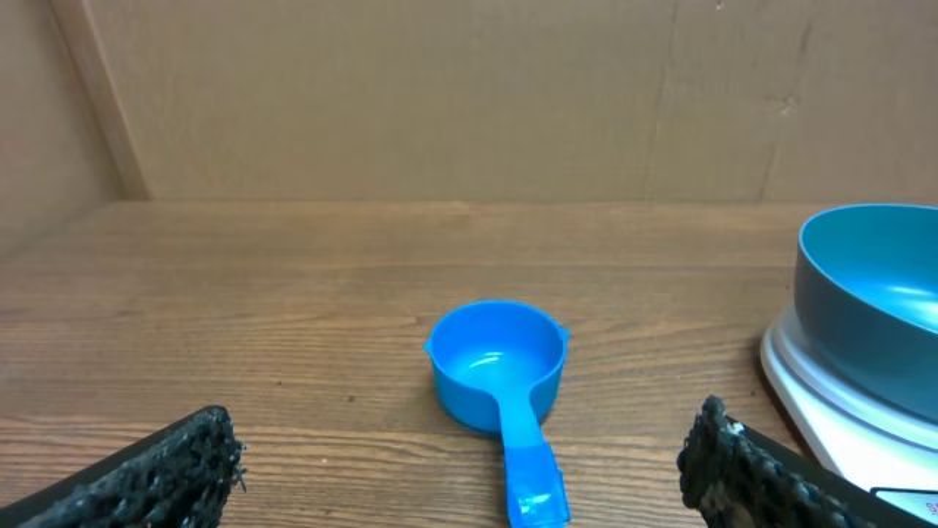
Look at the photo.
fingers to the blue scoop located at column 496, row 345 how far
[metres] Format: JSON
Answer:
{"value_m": 0.255}
